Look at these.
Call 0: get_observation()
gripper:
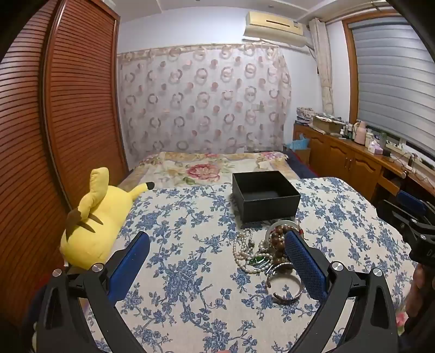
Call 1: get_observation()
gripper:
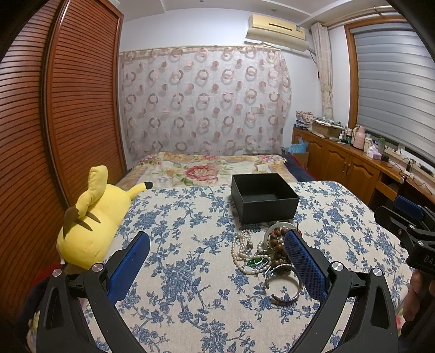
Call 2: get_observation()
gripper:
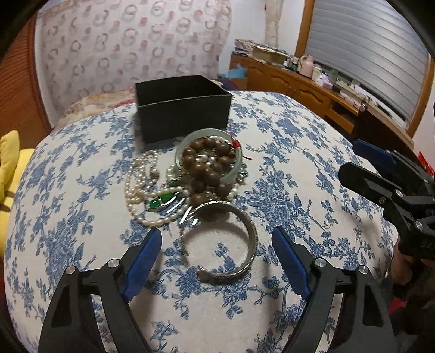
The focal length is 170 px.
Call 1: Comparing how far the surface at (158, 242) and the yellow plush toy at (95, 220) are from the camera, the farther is the yellow plush toy at (95, 220).
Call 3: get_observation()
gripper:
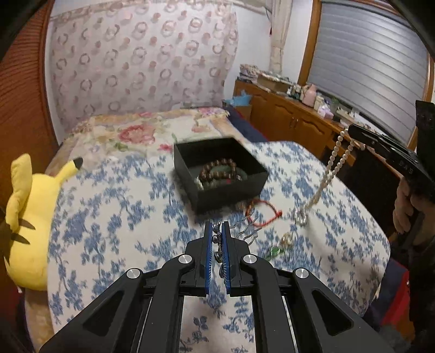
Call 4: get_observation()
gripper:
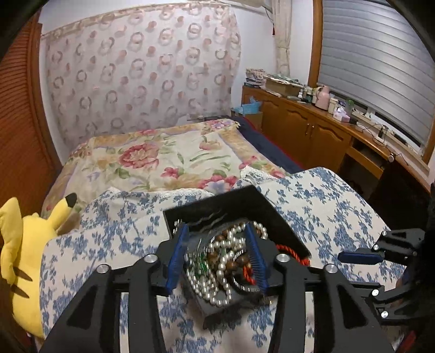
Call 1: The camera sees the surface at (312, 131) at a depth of 1.76 m.
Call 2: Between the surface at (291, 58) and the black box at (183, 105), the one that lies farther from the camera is the surface at (291, 58).
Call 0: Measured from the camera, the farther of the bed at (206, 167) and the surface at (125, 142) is the surface at (125, 142).
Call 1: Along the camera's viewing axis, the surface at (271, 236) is 0.27 m out.
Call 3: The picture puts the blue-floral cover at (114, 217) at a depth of 0.23 m.
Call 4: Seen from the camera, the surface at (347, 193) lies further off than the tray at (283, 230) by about 0.12 m.
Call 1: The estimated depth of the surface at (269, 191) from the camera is 0.45 m.
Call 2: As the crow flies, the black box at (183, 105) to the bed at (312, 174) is 0.19 m.
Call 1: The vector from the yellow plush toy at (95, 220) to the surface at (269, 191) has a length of 0.58 m.
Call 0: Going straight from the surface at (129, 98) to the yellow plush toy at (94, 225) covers 1.98 m.
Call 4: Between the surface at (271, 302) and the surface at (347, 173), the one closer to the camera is the surface at (271, 302).
